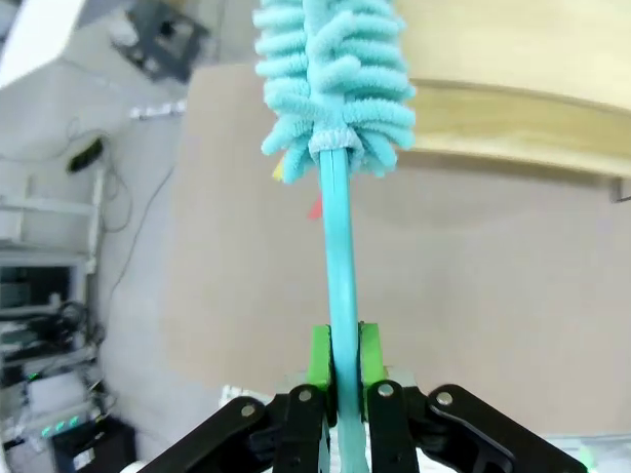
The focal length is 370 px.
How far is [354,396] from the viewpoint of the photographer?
0.123m

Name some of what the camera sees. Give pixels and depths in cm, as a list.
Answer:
- duster (338, 80): 11.9 cm

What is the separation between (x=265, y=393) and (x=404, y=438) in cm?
58.7

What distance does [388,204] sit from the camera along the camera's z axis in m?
0.566

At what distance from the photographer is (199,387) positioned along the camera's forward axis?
5.333 ft

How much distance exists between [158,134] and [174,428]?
5.014ft

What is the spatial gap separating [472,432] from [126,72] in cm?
241.8

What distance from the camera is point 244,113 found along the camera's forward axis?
646mm

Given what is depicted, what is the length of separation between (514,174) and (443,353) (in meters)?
0.295

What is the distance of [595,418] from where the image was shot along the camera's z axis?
1.466 ft

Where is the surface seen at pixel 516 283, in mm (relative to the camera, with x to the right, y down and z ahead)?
(303, 71, 504)

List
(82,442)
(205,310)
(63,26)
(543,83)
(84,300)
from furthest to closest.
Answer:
(84,300)
(82,442)
(63,26)
(205,310)
(543,83)

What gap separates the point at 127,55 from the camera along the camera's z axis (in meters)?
1.604

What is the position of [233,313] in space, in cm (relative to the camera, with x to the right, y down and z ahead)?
(-14.5, 13.5, 63.7)

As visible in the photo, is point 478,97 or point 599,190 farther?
point 599,190

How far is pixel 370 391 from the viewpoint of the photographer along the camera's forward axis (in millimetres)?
105

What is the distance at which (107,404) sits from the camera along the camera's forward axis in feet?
5.960

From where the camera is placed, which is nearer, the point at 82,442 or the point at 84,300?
the point at 82,442
